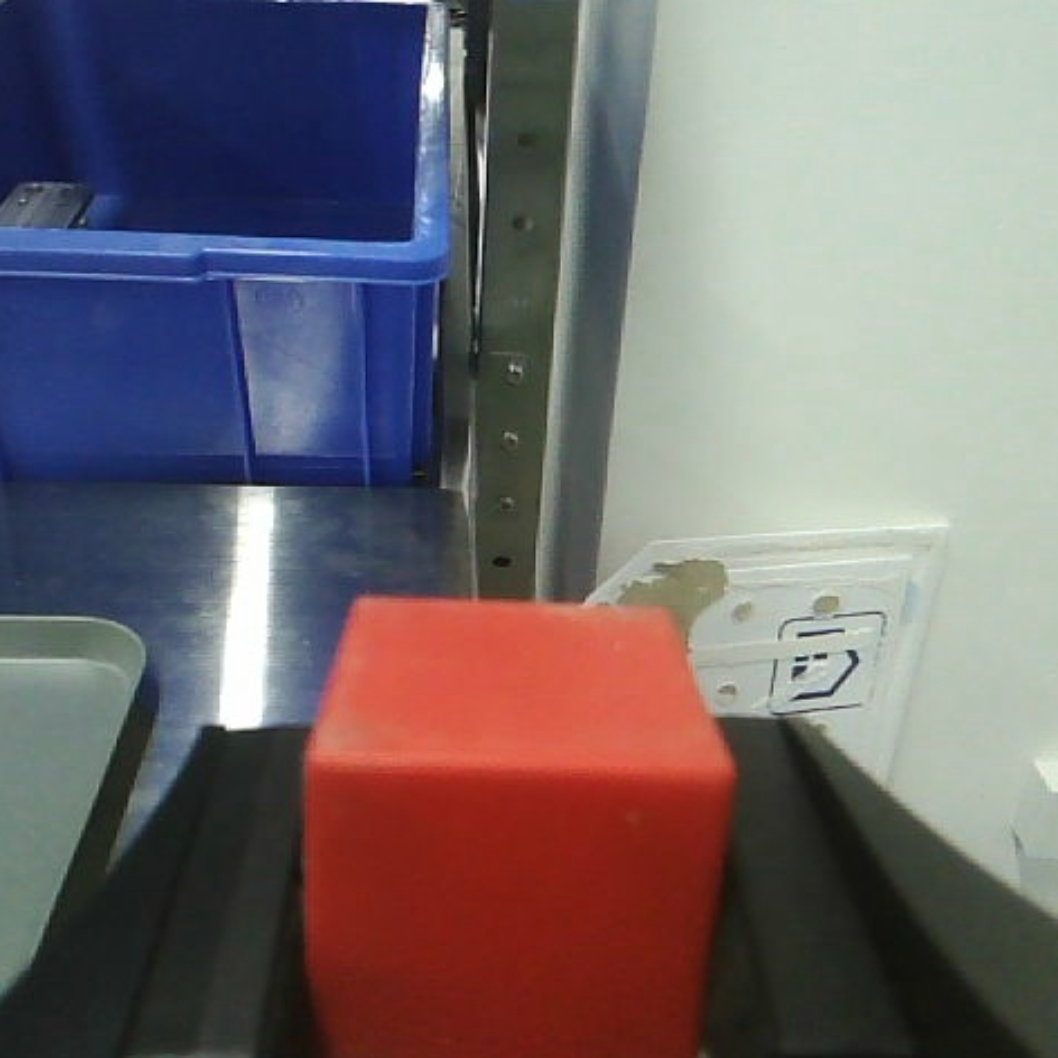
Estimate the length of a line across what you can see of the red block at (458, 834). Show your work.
Physical size ≈ 3.3 cm
Edge pixels: (305, 834), (725, 834)
Size in pixels = 725 - 305 = 420 px
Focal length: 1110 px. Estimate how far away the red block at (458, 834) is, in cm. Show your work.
Depth = focal length × physical size / size in pixels = 1110 × 3.3 / 420 = 8.7 cm
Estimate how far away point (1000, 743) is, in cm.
103.2
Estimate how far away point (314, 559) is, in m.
0.54
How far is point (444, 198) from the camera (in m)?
0.59
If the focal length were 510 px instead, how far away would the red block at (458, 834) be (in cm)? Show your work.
Depth = focal length × physical size / size in pixels = 510 × 3.3 / 420 = 4.0 cm
